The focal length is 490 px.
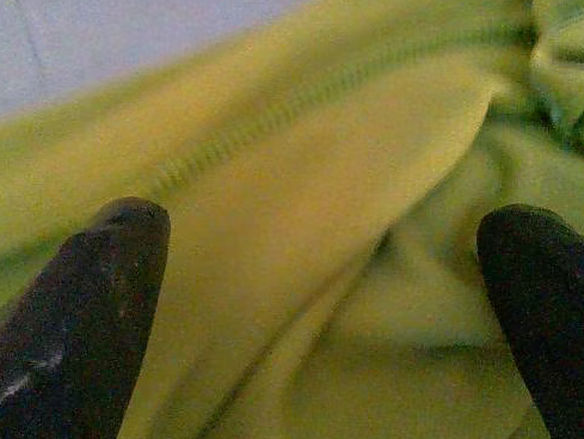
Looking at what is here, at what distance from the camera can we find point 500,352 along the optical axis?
0.296 feet

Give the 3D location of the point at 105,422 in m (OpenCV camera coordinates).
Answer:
(-0.027, 0.029, 0.072)

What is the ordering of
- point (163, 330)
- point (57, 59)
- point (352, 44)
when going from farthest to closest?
point (57, 59), point (352, 44), point (163, 330)

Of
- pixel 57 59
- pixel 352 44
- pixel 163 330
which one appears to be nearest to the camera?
pixel 163 330

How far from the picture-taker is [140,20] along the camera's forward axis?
238mm

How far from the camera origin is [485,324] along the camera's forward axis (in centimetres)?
9.1

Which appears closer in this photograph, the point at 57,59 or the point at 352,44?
the point at 352,44

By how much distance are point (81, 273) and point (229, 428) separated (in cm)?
4.0

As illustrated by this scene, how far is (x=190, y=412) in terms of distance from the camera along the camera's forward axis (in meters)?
0.090

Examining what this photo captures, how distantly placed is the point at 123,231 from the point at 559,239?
69 mm

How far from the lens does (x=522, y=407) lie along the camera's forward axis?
0.087 meters

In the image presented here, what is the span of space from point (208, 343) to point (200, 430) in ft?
0.049

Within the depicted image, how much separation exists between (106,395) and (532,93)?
0.333 feet

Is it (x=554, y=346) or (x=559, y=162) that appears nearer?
(x=554, y=346)

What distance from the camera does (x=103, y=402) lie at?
0.071 meters

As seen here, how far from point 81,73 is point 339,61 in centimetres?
13.5

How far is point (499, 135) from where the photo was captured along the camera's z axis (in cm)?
10.5

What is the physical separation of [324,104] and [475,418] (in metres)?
0.075

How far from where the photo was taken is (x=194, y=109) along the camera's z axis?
0.125m

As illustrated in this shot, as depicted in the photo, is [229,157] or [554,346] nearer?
[554,346]

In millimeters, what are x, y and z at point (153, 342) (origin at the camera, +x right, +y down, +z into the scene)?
(-27, 24, 95)

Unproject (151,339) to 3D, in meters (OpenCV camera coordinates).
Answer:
(-0.027, 0.023, 0.094)

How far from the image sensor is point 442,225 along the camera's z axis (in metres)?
0.100
